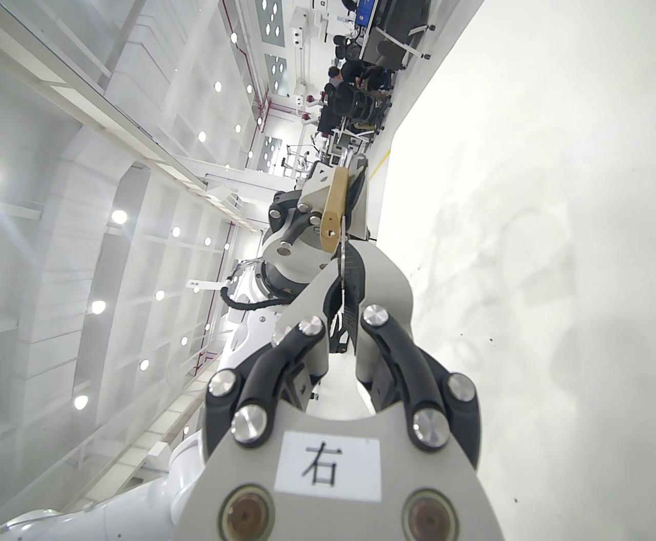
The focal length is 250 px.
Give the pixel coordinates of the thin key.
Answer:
(343, 261)

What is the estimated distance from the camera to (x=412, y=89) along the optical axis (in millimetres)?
3025

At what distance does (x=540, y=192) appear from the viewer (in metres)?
0.172

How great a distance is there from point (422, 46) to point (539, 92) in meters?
3.837

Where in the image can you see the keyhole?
[331, 233]

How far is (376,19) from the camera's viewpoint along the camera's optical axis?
8.117 ft

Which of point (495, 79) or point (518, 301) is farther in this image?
point (495, 79)

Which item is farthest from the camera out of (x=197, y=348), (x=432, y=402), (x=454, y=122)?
(x=197, y=348)

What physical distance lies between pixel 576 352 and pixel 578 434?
43 mm

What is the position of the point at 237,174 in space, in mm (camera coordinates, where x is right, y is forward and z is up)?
(-1871, 4872, 1634)

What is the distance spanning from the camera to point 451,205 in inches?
11.48

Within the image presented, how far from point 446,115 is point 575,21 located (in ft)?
0.628

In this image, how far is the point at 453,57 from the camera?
0.342 metres

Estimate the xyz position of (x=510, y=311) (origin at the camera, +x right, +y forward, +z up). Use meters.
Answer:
(0.137, 0.180, -0.042)

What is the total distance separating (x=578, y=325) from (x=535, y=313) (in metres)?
0.029

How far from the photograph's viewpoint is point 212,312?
610.2 centimetres

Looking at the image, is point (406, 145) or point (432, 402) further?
point (406, 145)

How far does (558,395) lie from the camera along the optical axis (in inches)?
5.20

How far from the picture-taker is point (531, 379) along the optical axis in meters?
0.152
